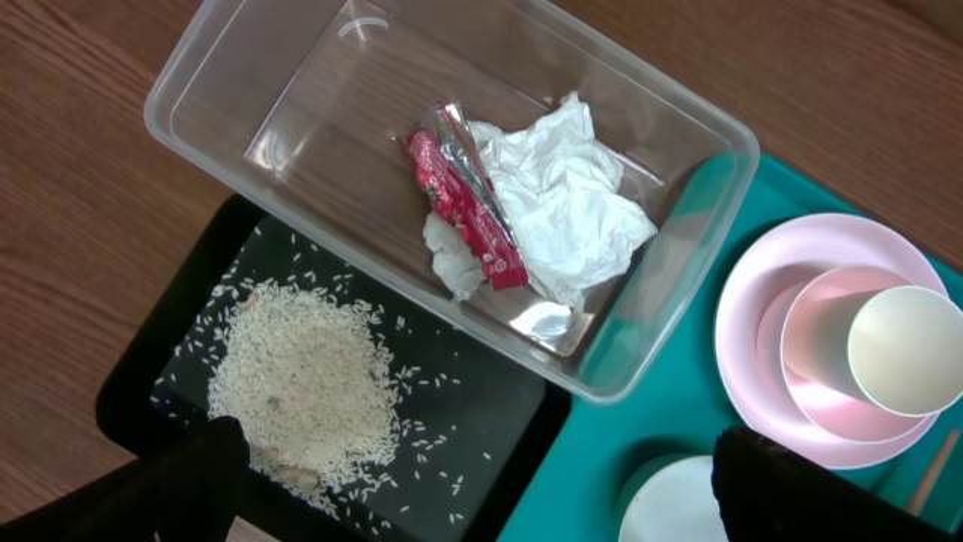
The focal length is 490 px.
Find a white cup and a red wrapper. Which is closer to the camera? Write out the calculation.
White cup: pixel (884, 333), depth ~ 28.5 cm
Red wrapper: pixel (440, 143), depth ~ 32.2 cm
Compare the depths: 28.5 < 32.2
Closer to the camera: white cup
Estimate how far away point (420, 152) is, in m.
0.326
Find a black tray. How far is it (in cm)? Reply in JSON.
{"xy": [506, 408], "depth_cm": 36.4}
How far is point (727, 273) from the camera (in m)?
0.380
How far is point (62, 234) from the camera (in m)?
0.353
